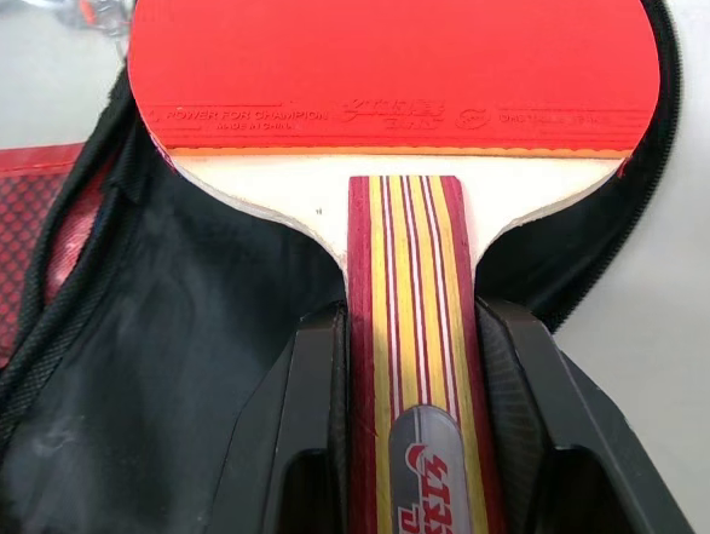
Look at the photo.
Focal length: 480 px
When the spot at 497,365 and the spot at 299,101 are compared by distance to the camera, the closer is the spot at 497,365.
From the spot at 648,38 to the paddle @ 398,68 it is 2.8 in.
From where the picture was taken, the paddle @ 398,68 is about 4.8 in away.
